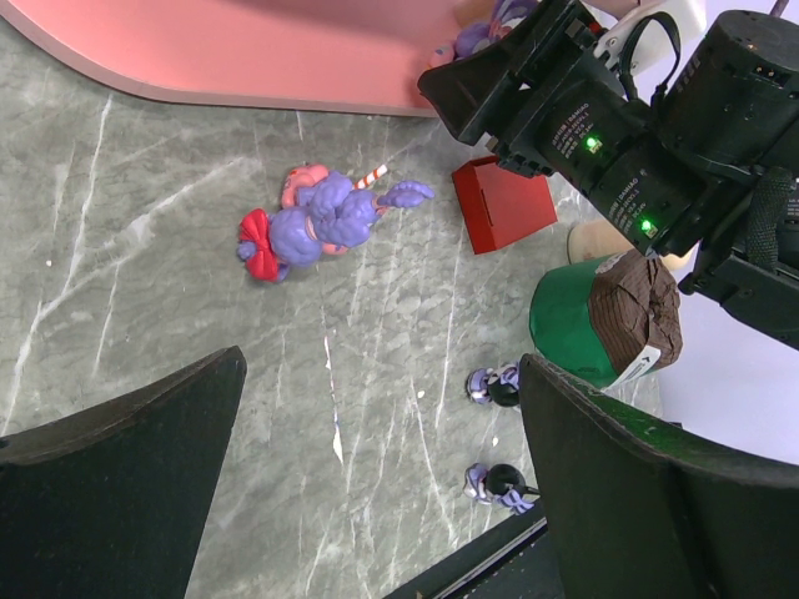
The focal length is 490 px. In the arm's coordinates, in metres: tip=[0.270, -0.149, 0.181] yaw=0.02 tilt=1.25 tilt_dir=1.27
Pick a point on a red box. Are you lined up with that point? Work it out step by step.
Red box: pixel (506, 206)
Going straight down, the gripper lands at: (177, 384)
Offset right in the image ≈ 0.270 m
Offset up in the image ≈ 0.183 m
Image right, in the arm's axes = (cos(yaw), sin(yaw)) = (cos(0.02), sin(0.02)) = (1.000, 0.020)
Image up, in the arm's axes = (-sin(yaw), cos(yaw)) = (-0.020, 1.000)
Move = offset right · image right + offset up · image up = 0.270 · (1.000, 0.020) + 0.183 · (-0.020, 1.000) = (0.266, 0.188) m
Target = tip + move = (0.270, -0.149) + (0.266, 0.188) = (0.536, 0.039) m
Length of the move = √(0.266² + 0.188²) = 0.326 m
Lined up (within 0.02 m)? 0.326 ≥ 0.02, so no
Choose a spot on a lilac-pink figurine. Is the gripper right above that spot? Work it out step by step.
Lilac-pink figurine: pixel (326, 217)
Going straight down, the gripper lands at: (177, 384)
Offset right in the image ≈ 0.044 m
Offset up in the image ≈ 0.090 m
Image right, in the arm's axes = (cos(yaw), sin(yaw)) = (cos(0.02), sin(0.02)) = (1.000, 0.020)
Image up, in the arm's axes = (-sin(yaw), cos(yaw)) = (-0.020, 1.000)
Move = offset right · image right + offset up · image up = 0.044 · (1.000, 0.020) + 0.090 · (-0.020, 1.000) = (0.042, 0.091) m
Target = tip + move = (0.270, -0.149) + (0.042, 0.091) = (0.312, -0.058) m
Length of the move = √(0.042² + 0.091²) = 0.100 m
Lined up (within 0.02 m)? 0.100 ≥ 0.02, so no
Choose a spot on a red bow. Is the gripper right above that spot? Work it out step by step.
Red bow: pixel (262, 265)
Going straight down, the gripper lands at: (177, 384)
Offset right in the image ≈ 0.033 m
Offset up in the image ≈ 0.072 m
Image right, in the arm's axes = (cos(yaw), sin(yaw)) = (cos(0.02), sin(0.02)) = (1.000, 0.020)
Image up, in the arm's axes = (-sin(yaw), cos(yaw)) = (-0.020, 1.000)
Move = offset right · image right + offset up · image up = 0.033 · (1.000, 0.020) + 0.072 · (-0.020, 1.000) = (0.032, 0.073) m
Target = tip + move = (0.270, -0.149) + (0.032, 0.073) = (0.302, -0.076) m
Length of the move = √(0.032² + 0.073²) = 0.080 m
Lined up (within 0.02 m)? 0.080 ≥ 0.02, so no
